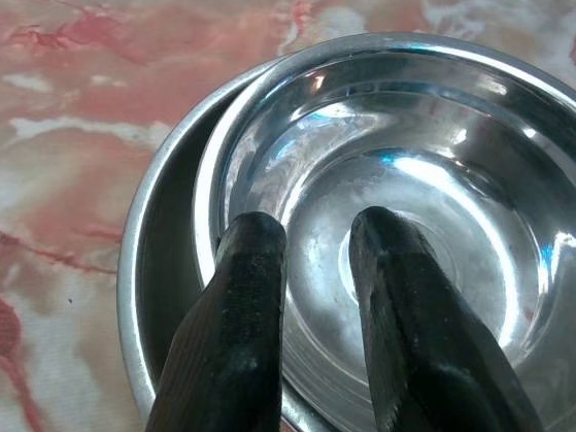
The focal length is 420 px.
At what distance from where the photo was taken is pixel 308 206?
0.543 ft

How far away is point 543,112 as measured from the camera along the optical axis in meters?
0.154

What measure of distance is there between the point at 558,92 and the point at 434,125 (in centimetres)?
4.4

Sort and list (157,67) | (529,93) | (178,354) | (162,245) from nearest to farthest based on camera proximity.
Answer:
(178,354), (162,245), (529,93), (157,67)

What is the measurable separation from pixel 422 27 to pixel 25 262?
0.762 feet

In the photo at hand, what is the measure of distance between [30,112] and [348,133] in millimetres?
142

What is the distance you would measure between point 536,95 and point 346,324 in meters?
0.109

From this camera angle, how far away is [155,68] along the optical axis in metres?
0.206

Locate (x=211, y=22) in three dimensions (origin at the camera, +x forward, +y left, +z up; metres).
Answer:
(0.228, 0.042, 0.106)

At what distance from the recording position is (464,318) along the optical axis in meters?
0.061

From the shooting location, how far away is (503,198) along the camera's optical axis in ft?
0.551

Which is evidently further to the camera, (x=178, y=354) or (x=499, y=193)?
(x=499, y=193)

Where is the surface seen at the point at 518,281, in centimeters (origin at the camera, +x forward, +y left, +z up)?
(15.7, -8.7, -2.5)

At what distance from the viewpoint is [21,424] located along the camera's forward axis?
128mm

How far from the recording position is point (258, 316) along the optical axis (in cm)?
6.3

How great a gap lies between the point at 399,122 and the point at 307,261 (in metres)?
0.069

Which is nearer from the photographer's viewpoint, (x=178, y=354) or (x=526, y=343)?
(x=178, y=354)

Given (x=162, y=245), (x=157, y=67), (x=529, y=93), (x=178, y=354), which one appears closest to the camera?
(x=178, y=354)

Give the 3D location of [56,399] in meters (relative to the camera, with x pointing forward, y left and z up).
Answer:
(0.132, 0.073, -0.057)

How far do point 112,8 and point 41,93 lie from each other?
6.8 centimetres

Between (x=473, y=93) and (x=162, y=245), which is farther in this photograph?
(x=473, y=93)

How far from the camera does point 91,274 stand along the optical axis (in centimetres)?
15.2

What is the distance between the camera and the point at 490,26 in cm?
24.7
